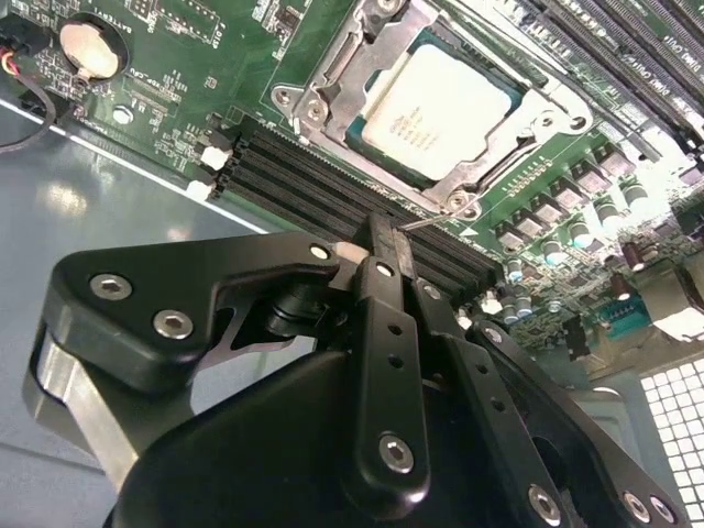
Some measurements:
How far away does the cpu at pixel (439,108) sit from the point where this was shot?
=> 15.3 cm
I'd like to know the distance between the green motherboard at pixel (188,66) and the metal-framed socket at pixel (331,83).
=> 5.5 cm
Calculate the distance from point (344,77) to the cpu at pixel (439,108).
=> 3.5 cm
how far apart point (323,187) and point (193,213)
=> 6.0 cm
